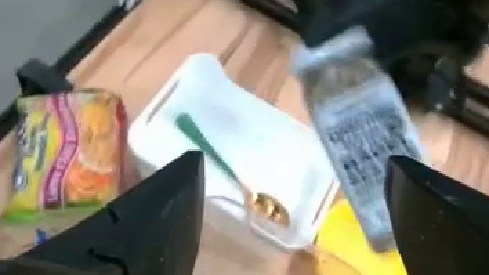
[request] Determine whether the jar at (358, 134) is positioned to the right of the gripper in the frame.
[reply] yes
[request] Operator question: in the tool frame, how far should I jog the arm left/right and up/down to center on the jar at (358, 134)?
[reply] 1.4 inches right / 1.3 inches down
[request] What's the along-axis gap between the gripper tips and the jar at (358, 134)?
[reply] 3.6 inches
